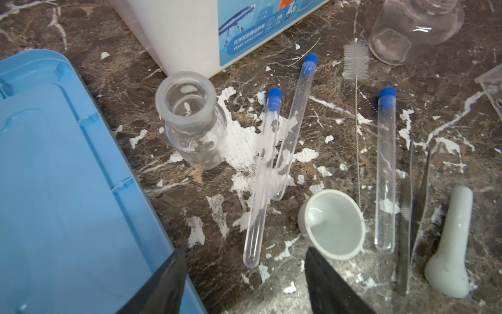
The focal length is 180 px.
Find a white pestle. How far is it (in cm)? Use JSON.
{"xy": [451, 245], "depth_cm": 14.8}
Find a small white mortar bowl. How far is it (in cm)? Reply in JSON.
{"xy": [334, 225], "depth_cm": 14.3}
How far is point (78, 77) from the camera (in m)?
0.17
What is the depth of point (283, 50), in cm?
22.0
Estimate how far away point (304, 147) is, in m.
0.18
